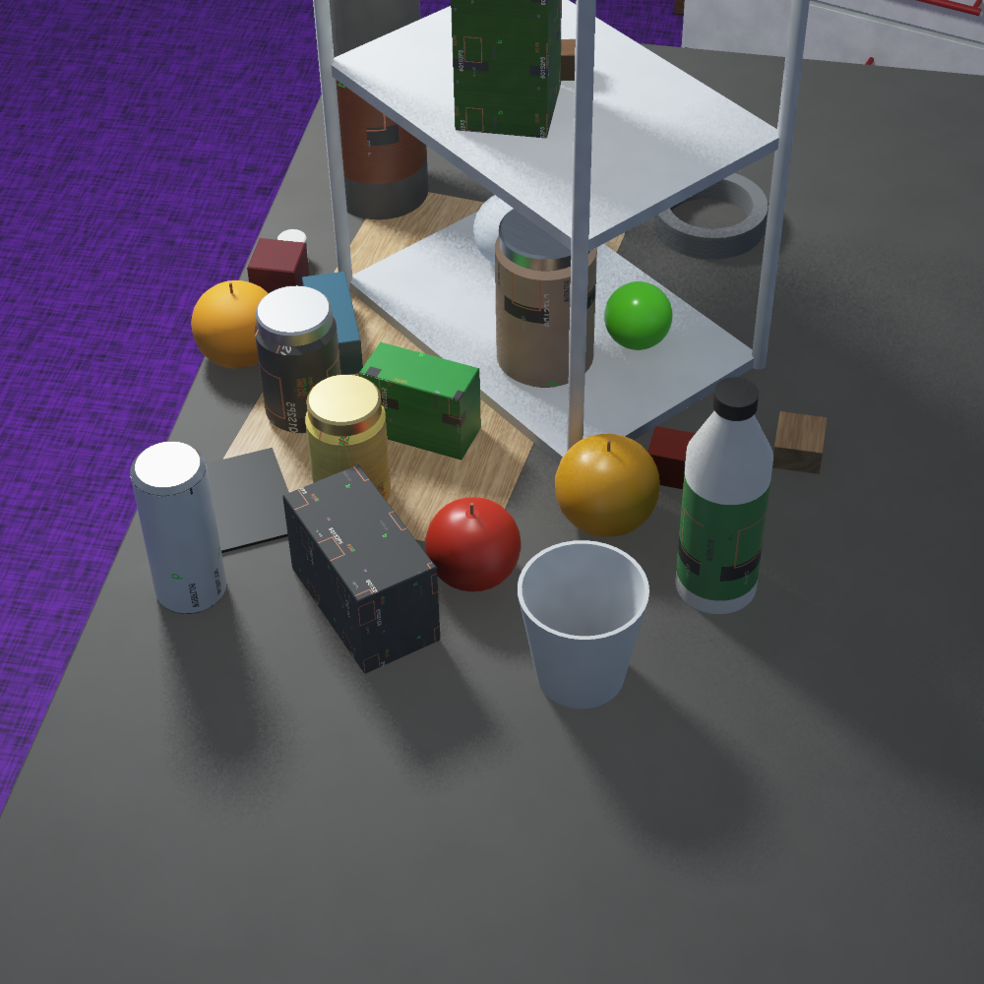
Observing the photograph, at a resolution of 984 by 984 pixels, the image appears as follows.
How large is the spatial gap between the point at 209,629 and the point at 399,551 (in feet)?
0.541

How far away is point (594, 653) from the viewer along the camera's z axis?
1.276 metres

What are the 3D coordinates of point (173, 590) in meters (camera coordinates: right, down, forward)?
(-0.232, 0.072, 1.380)

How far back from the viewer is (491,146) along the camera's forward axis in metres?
1.414

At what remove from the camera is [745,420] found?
4.201 feet

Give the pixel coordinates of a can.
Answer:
(179, 526)

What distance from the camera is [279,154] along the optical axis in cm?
305.6

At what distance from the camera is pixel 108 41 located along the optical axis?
10.816 ft

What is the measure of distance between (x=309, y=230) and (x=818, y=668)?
0.652m

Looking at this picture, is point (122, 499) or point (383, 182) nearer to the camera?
point (383, 182)

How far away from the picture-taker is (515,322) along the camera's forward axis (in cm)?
150.6

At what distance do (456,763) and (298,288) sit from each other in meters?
0.415

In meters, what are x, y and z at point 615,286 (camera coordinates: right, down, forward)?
(0.107, -0.178, 1.642)

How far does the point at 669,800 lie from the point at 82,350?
1665 mm

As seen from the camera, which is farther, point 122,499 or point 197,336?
point 122,499

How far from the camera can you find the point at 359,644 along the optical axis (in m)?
1.340

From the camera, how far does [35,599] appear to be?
7.863ft

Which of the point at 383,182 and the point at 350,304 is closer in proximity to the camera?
the point at 350,304

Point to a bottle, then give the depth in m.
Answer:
(724,503), 1.312 m
